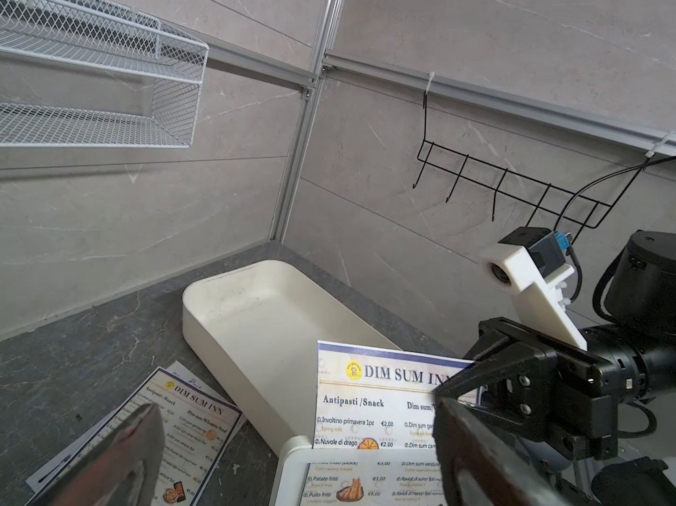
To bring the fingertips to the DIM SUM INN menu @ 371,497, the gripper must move 0.05 m right, 0.17 m down and 0.06 m forward.
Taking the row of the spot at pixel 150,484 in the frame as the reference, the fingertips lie above it.
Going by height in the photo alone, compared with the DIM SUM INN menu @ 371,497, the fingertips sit higher.
